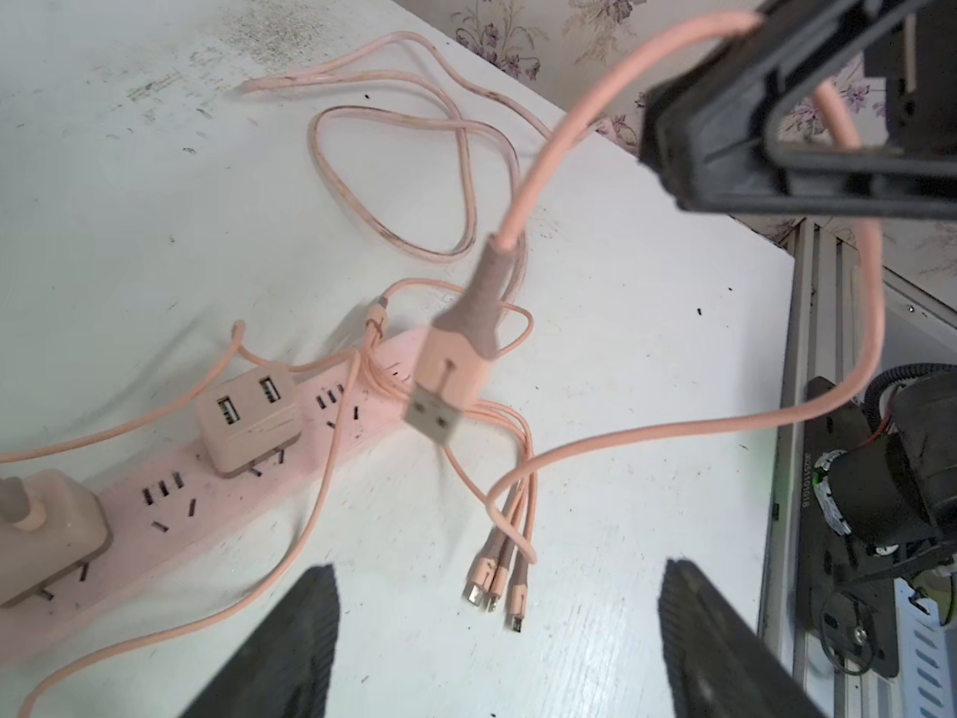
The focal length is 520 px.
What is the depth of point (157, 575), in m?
0.244
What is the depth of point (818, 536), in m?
0.365
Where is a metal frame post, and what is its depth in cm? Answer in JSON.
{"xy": [807, 335], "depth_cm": 49.5}
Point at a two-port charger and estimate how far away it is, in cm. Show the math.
Pixel: (247, 423)
Endpoints: (229, 380), (270, 454)
Size in pixels = √((270 - 229)² + (454 - 380)²) = 85 px
Physical size ≈ 4.0 cm
Depth = focal length × physical size / size in pixels = 520 × 4.0 / 85 = 24.5 cm
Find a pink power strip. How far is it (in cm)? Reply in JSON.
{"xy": [151, 519], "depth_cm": 23.2}
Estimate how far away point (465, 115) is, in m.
0.498
